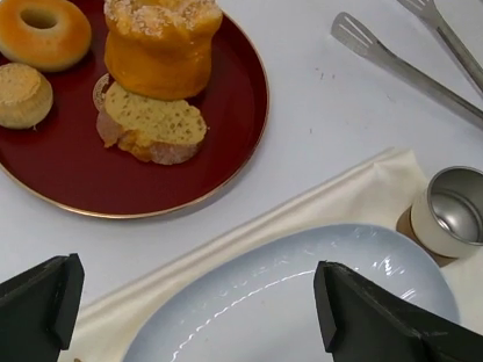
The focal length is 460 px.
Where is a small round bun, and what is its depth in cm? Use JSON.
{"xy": [17, 95], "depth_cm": 42.4}
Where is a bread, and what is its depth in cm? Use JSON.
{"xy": [153, 124], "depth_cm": 45.2}
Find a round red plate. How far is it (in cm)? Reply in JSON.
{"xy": [64, 164], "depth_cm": 44.6}
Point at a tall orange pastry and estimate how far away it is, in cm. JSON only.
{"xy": [161, 35], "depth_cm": 40.0}
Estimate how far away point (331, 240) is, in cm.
43.2
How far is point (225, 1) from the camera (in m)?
0.567
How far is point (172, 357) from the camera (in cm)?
38.4
